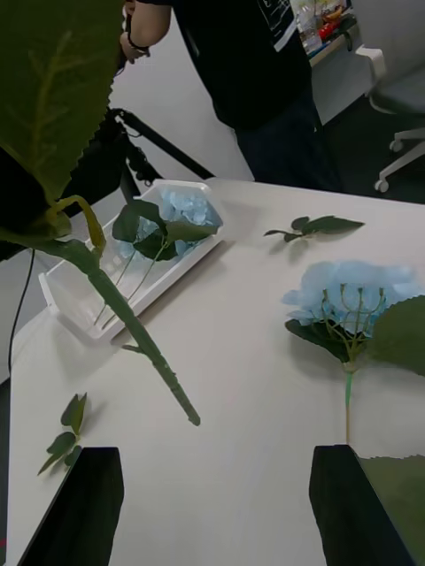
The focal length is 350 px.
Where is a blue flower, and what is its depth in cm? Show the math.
Location: (354, 297)
Edges: (349, 332), (358, 261)
Apparent size = sqrt((358 - 349)^2 + (332 - 261)^2) = 72 px
Physical size ≈ 7.6 cm
Depth = focal length * physical size / apparent size = 350 * 7.6 / 72 = 36.9 cm
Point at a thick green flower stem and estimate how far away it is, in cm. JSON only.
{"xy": [141, 334], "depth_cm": 14.3}
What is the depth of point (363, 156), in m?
2.133
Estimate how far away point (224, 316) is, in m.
0.546
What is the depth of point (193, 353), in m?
0.520
